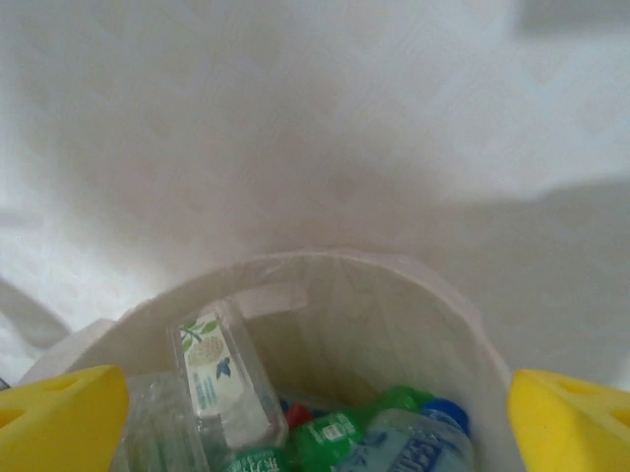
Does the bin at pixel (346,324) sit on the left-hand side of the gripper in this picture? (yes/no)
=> no
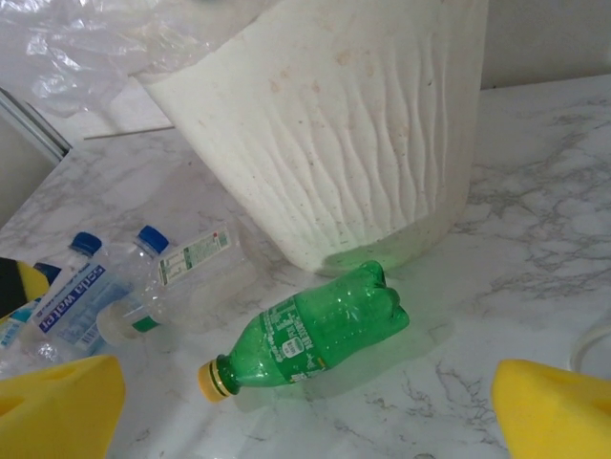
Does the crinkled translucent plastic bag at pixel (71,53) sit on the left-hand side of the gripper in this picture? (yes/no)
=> yes
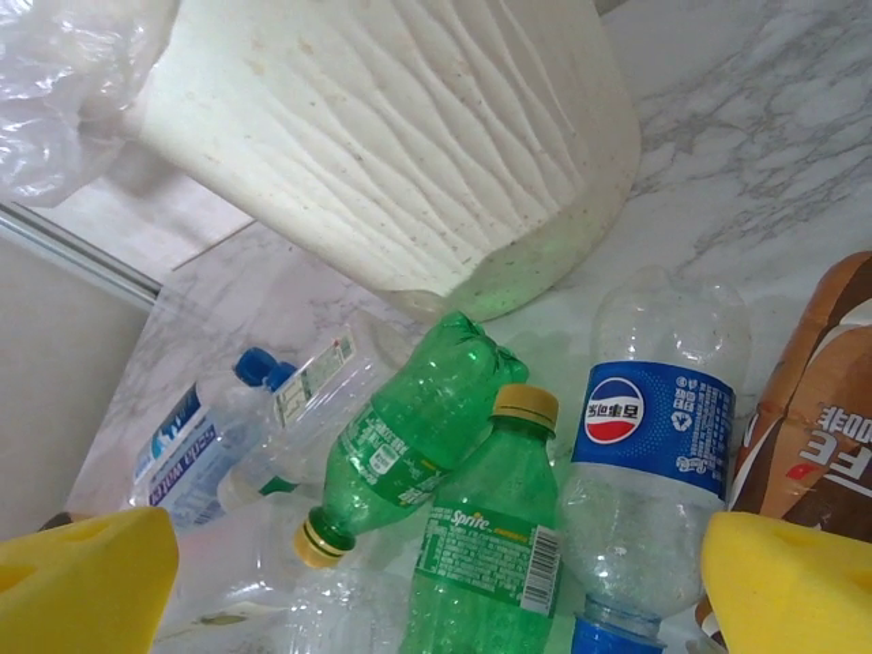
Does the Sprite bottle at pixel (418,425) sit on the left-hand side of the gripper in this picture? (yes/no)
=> yes
